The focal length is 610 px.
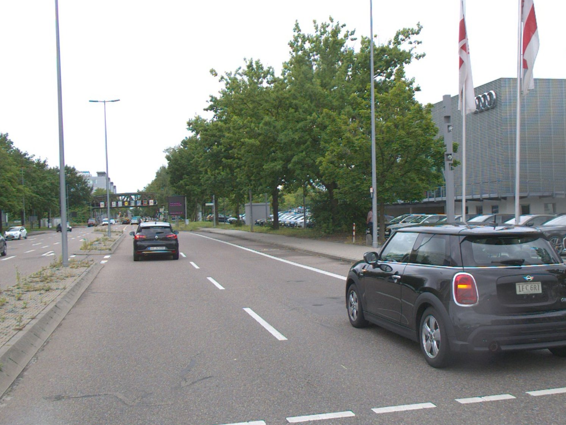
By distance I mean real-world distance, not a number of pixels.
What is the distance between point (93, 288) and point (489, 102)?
43.9 meters

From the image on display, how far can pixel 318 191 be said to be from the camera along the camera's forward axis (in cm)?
3856

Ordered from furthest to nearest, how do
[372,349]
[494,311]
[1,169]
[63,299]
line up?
[1,169], [63,299], [372,349], [494,311]

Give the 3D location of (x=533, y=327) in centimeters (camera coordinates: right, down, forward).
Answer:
(225, 98, 540)

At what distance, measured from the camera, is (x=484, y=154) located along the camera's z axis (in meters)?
52.5

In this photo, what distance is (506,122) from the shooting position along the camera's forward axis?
1959 inches

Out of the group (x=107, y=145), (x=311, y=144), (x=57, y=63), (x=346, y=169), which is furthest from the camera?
(x=107, y=145)

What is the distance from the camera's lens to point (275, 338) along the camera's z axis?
799cm

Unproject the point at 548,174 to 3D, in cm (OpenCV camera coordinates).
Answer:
(2171, -296, 4918)

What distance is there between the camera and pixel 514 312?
18.0 ft

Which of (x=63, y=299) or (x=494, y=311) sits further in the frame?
(x=63, y=299)

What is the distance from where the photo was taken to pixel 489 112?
5162 cm

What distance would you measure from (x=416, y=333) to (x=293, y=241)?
1115 inches

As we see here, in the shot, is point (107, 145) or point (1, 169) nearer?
point (107, 145)

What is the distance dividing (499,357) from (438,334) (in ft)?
2.64

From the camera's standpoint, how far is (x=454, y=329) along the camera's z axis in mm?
5798

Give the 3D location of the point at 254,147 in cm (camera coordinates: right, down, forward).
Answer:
(-170, -370, 3656)

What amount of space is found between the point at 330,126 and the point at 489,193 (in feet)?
71.9

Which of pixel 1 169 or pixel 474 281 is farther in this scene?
pixel 1 169

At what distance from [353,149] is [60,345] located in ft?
65.4

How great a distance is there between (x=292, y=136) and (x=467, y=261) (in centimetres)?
2670

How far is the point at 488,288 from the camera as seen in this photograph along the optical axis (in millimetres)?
5529

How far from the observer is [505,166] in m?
49.8
